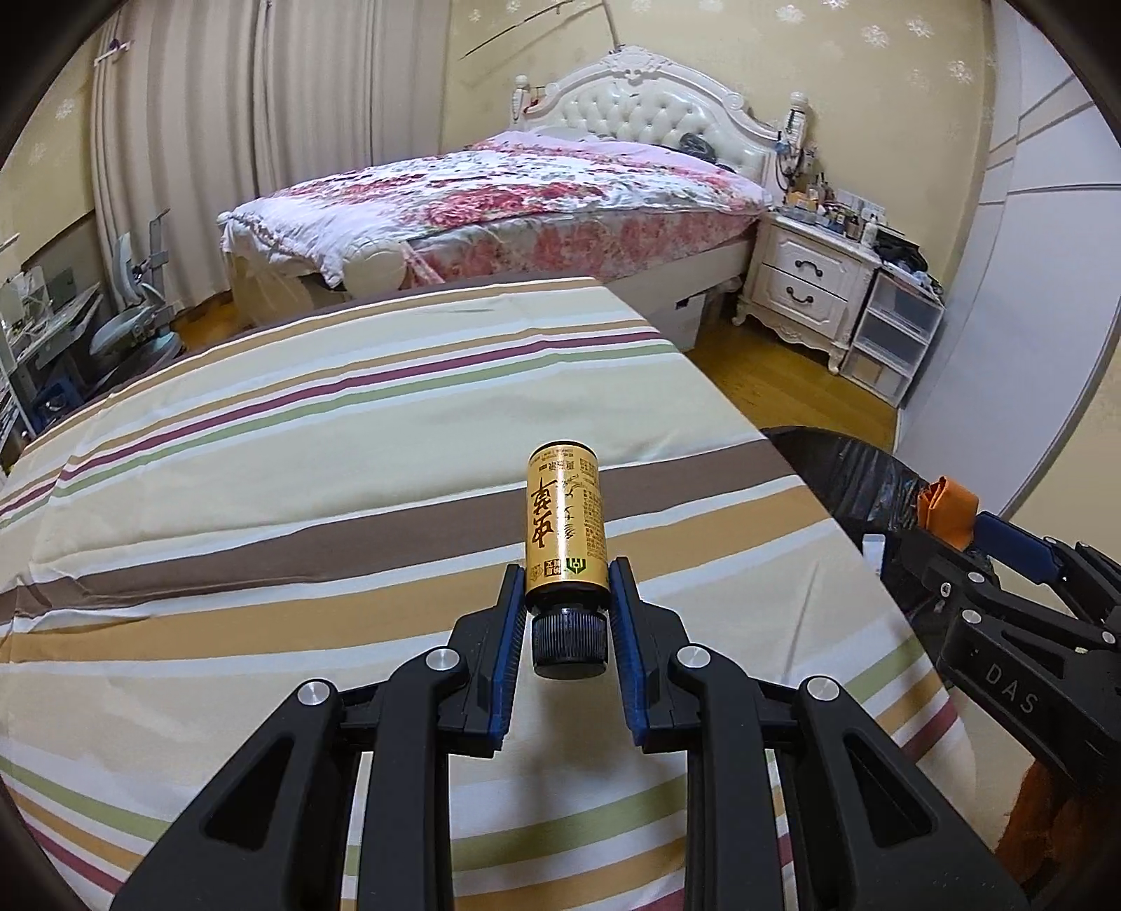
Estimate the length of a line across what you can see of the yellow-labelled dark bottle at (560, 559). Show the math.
Real size ~ 2.2 cm
Endpoints: (526, 559), (606, 559)
Size in pixels = 606 - 526 = 80 px
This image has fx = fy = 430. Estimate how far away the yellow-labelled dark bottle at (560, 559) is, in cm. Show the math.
Depth = focal length * real size / size in pixels = 430 * 2.2 / 80 = 11.8 cm
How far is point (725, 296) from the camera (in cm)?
168.8
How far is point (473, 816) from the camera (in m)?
0.10
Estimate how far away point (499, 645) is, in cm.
8.2
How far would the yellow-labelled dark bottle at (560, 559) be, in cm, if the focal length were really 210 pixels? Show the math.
Depth = focal length * real size / size in pixels = 210 * 2.2 / 80 = 5.8 cm
